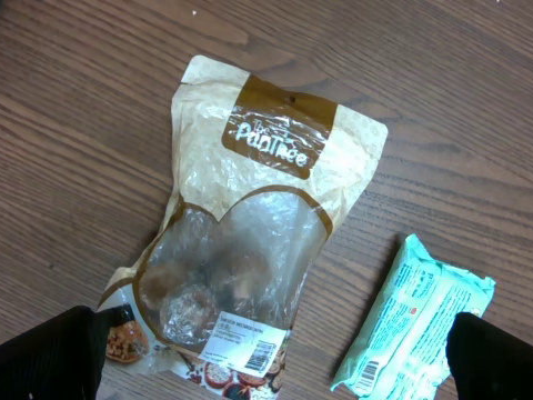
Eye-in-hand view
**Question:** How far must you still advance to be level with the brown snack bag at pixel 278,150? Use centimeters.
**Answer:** 17.1 cm

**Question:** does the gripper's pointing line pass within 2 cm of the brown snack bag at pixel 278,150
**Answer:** yes

